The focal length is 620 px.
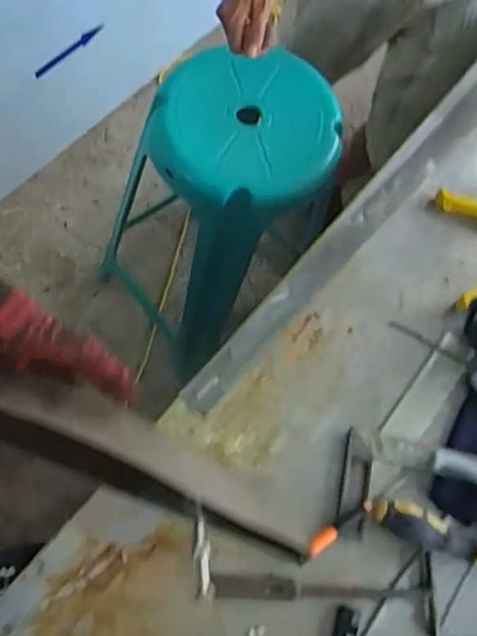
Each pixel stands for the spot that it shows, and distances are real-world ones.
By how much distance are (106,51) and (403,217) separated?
1021 millimetres

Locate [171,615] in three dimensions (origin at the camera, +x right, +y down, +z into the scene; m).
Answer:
(-0.069, 0.287, 0.617)

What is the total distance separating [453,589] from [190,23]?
1520mm

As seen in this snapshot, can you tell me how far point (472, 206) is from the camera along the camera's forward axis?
0.81m

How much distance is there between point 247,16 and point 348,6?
358 mm

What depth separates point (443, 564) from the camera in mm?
676

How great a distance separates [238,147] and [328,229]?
0.659ft

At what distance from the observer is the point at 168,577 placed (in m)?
0.62

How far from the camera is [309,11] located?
1083 mm

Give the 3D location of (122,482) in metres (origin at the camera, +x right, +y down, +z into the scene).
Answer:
(-0.065, 0.090, 0.341)

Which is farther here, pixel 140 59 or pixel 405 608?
pixel 140 59

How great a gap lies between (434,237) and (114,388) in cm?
57.4

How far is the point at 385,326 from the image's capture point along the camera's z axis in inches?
30.25

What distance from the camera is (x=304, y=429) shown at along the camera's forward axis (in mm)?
697

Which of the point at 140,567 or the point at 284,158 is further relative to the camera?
the point at 284,158

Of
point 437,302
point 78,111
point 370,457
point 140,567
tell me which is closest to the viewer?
point 140,567

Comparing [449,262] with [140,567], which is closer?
[140,567]

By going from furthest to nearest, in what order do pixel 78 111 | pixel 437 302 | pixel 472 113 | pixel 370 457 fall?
pixel 78 111, pixel 472 113, pixel 437 302, pixel 370 457

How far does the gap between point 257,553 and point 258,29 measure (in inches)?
23.97

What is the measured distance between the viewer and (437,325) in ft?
2.54

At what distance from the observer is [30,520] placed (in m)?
1.24

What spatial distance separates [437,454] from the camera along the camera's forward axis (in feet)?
2.31

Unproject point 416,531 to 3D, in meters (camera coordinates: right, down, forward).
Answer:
(0.174, 0.210, 0.665)
